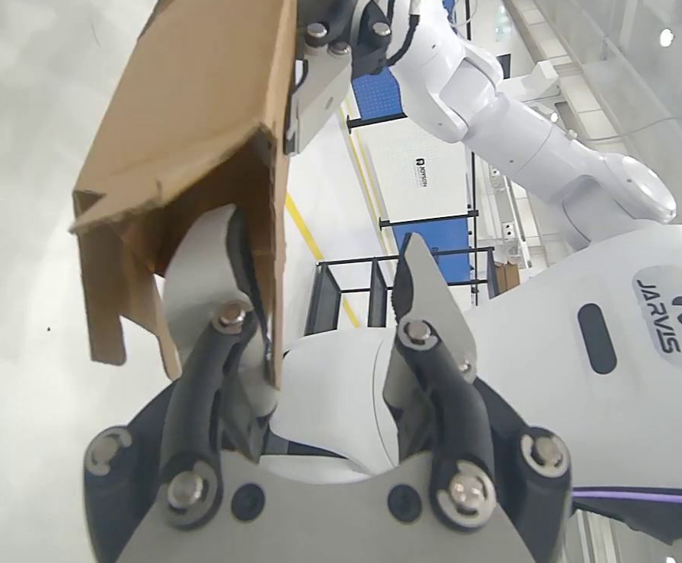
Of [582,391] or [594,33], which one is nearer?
[582,391]

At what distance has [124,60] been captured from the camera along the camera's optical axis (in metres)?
0.31

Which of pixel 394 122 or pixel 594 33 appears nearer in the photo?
pixel 394 122

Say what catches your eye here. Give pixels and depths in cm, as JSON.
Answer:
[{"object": "white board", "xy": [427, 176], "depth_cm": 363.3}]

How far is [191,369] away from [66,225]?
0.25m

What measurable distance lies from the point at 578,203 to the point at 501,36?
6299 millimetres

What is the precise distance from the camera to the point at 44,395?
9.54 inches

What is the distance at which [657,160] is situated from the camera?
4.01m

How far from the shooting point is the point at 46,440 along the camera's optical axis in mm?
242

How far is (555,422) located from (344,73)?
1.174ft

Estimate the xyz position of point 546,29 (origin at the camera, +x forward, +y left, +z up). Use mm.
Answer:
(4981, -3055, 3695)

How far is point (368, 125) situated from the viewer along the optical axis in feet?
10.89

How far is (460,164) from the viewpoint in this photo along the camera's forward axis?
3491 mm

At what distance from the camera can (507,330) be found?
0.42 meters

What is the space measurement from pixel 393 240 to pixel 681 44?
366.6 cm

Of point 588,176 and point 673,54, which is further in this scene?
point 673,54

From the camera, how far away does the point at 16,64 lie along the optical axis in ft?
0.71

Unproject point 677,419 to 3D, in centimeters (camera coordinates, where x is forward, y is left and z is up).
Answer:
(28.6, -26.3, -10.9)
